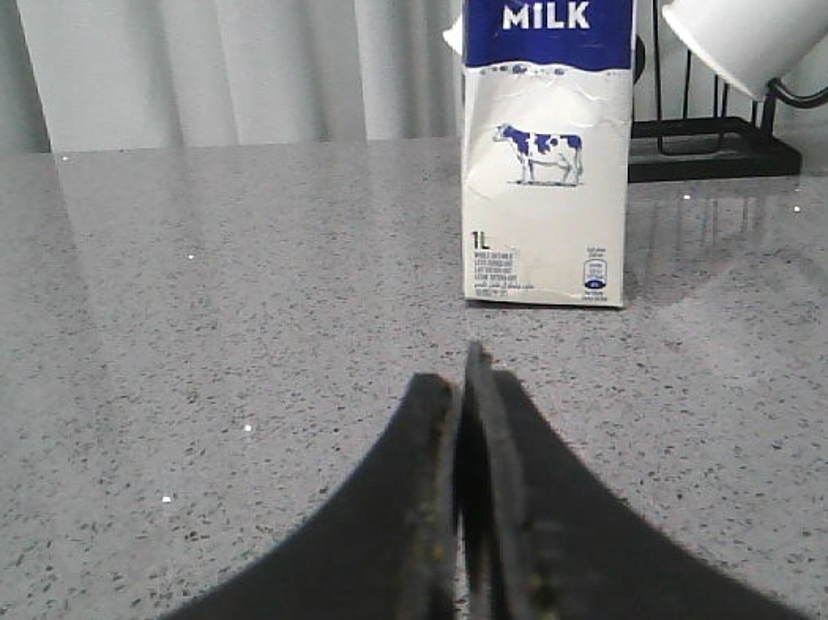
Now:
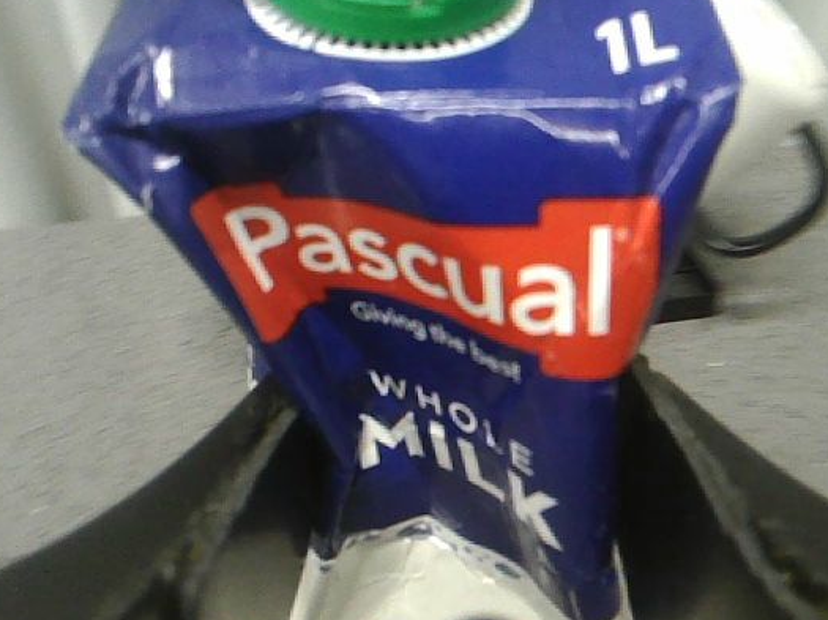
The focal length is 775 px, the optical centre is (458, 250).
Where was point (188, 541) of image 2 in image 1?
on the gripper
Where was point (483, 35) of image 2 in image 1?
out of view
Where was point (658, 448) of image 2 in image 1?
on the gripper
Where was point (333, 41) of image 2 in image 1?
out of view
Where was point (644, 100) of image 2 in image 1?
out of view
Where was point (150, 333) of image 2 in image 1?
[395, 175]
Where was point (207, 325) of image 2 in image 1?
[430, 174]
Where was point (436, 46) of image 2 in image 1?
out of view
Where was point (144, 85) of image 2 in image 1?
out of view
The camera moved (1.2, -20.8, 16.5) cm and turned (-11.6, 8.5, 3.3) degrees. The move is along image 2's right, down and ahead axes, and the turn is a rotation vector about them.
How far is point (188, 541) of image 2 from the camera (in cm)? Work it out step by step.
Same point in image 1: it moves with the camera, so can't triangulate
Estimated depth ≈ 6.9 cm
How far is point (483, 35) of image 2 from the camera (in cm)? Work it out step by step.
Same point in image 1: out of view, so can't triangulate
Estimated depth ≈ 8.2 cm
